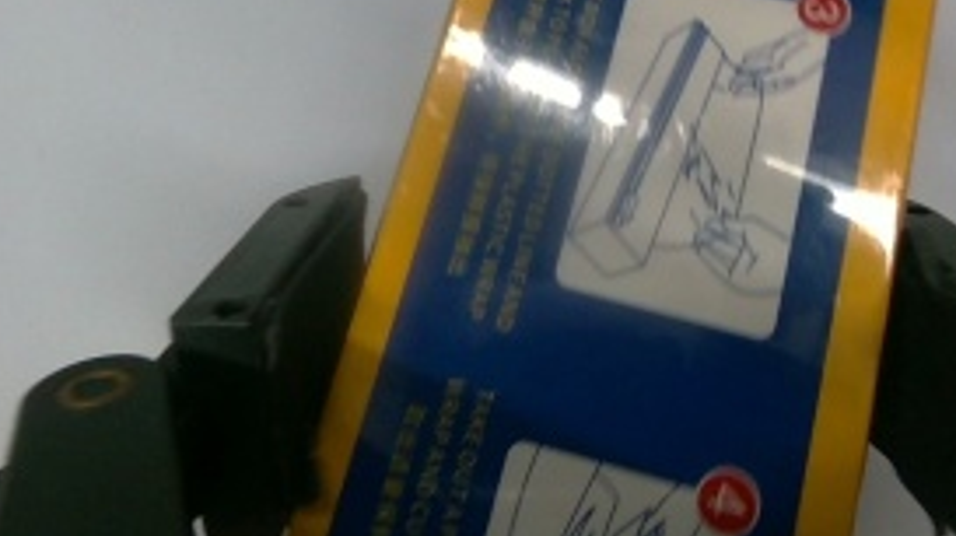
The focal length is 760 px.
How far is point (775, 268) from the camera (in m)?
0.08
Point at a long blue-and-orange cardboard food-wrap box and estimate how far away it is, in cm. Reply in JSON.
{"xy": [593, 443], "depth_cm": 7.5}
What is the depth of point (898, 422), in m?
0.08
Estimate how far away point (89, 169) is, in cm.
14.2
